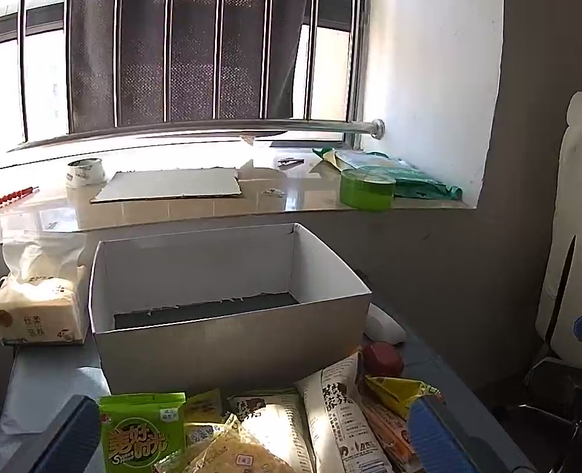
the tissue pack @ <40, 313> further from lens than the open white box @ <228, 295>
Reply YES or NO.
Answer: NO.
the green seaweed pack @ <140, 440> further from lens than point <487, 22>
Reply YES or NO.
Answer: NO.
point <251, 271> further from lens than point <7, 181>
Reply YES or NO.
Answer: NO.
